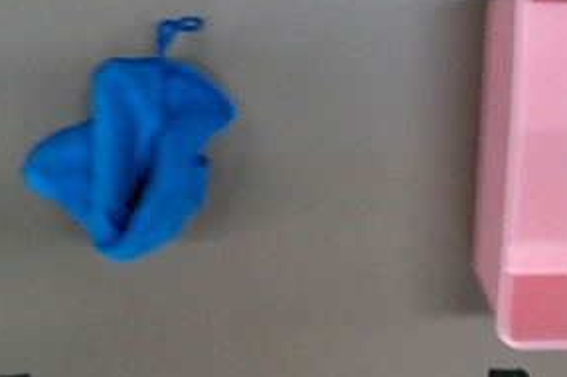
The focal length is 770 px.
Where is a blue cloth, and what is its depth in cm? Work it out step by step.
Location: (125, 172)
Edges: (91, 89), (206, 180)
Size in the image = √((206 − 91)² + (180 − 89)²) = 147 px
Actual size ≈ 10.6 cm
Distance from the camera = focal length × actual size ÷ size in the image = 770 × 10.6 ÷ 147 = 55.5 cm
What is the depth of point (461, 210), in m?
0.587
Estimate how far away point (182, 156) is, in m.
0.531
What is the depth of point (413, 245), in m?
0.591
